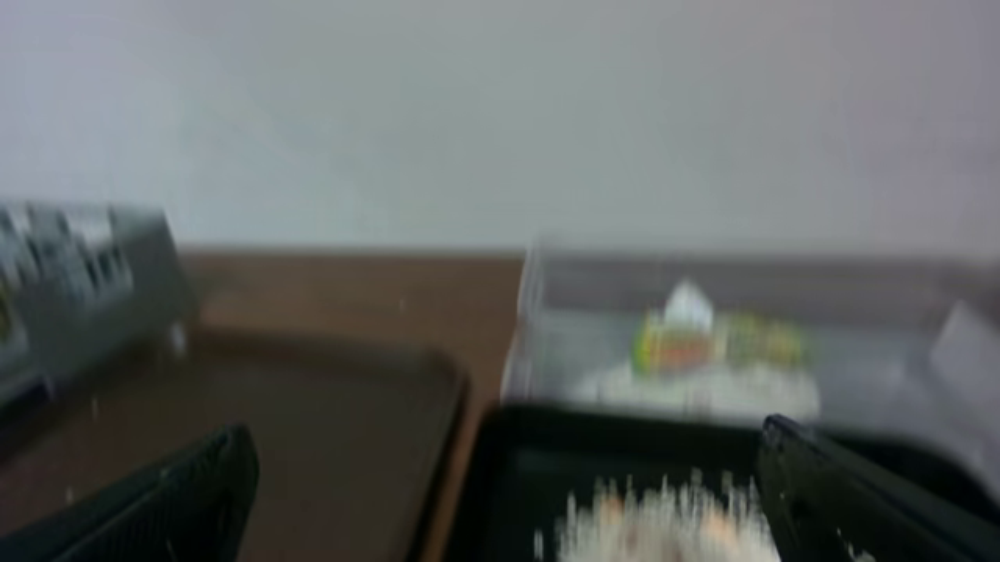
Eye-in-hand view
[request] If the hand keeps moving straight where it points, how far until the fingertips are level with the black tray located at (550, 450)?
[reply] Something like 18.3 cm.
[request] left or right to line up w/ the black tray located at (550, 450)?
[reply] Right for the black tray located at (550, 450).
